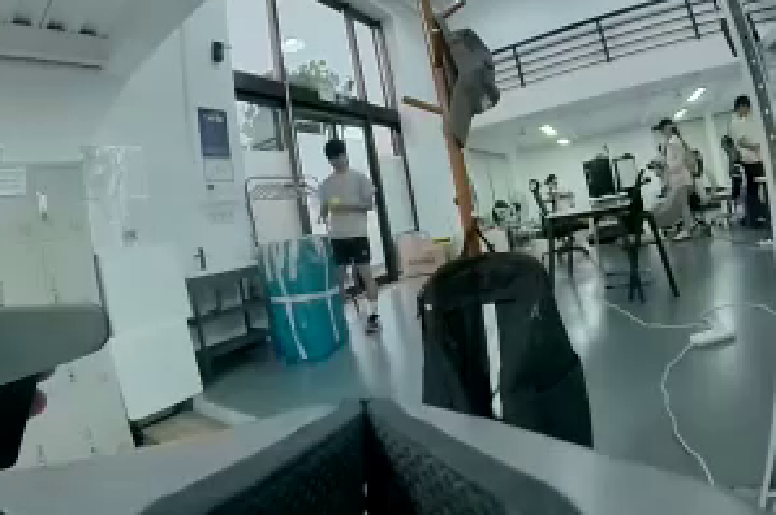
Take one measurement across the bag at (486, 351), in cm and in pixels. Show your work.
True size ≈ 27.6 cm
Edges: (422, 355), (571, 346)
Size in the image = √((571 − 422)² + (355 − 346)²) = 149 px
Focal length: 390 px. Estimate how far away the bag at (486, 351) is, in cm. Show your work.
Depth = focal length × true size / size in the image = 390 × 27.6 / 149 = 72.2 cm
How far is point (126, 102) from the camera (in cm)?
266.3
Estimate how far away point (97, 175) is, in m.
2.142
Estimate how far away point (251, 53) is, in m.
4.045
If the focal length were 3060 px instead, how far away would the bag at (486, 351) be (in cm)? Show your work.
Depth = focal length × true size / size in the image = 3060 × 27.6 / 149 = 566.8 cm
